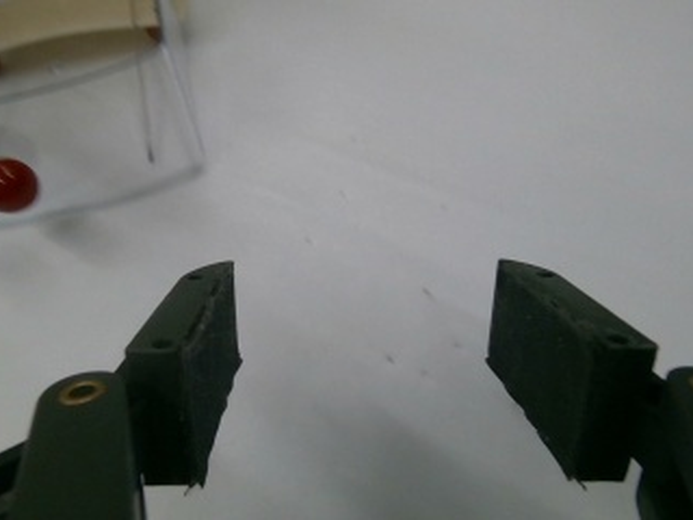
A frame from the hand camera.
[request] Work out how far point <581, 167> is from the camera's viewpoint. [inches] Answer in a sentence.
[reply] Along the camera's viewing axis, point <581, 167> is 8.1in out.
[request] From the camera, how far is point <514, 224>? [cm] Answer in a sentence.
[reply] The range from the camera to point <514, 224> is 18.9cm.
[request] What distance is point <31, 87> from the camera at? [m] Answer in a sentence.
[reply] The distance from the camera to point <31, 87> is 0.245m.
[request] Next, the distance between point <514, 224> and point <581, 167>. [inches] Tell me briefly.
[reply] Straight-line distance, point <514, 224> to point <581, 167>: 1.8in.
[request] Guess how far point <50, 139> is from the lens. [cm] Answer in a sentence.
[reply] Looking through the camera, point <50, 139> is about 21.9cm away.
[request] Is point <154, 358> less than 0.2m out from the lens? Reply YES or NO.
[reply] YES
